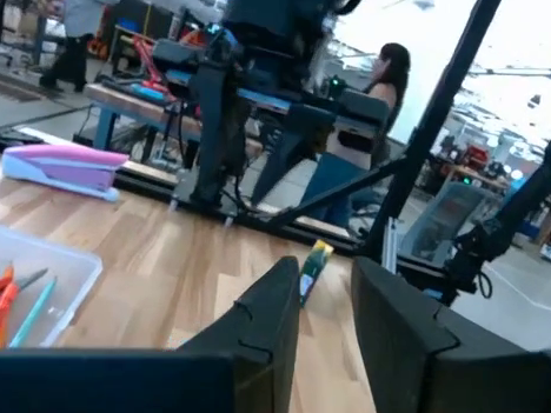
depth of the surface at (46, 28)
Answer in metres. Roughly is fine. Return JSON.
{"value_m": 4.94}

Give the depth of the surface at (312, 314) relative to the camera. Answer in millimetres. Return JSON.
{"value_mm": 527}

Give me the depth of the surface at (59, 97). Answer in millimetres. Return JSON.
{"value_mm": 4489}

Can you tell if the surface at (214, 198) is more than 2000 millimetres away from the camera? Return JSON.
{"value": false}

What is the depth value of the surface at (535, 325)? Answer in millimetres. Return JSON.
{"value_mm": 3005}

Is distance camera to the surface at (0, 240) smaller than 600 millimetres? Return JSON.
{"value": true}

